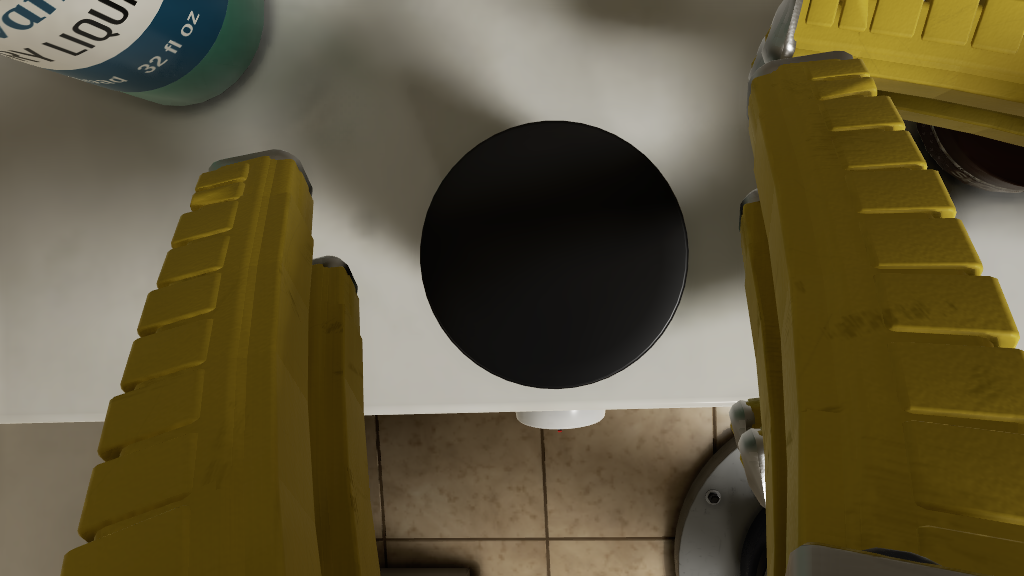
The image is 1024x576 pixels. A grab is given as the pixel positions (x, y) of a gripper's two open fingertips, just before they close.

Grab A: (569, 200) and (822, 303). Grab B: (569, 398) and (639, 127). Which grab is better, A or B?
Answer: B

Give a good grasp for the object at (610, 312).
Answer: [[454, 155], [655, 352]]

